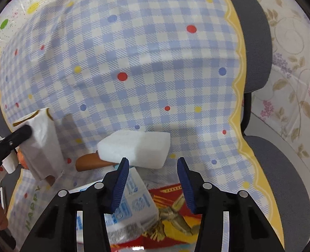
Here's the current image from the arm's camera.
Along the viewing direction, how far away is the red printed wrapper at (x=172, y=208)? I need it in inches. 5.3
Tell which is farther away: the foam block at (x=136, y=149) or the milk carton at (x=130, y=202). foam block
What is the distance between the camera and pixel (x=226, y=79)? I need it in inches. 7.1
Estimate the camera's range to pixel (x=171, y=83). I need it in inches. 7.4
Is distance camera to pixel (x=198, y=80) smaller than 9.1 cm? nope
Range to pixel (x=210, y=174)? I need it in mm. 175
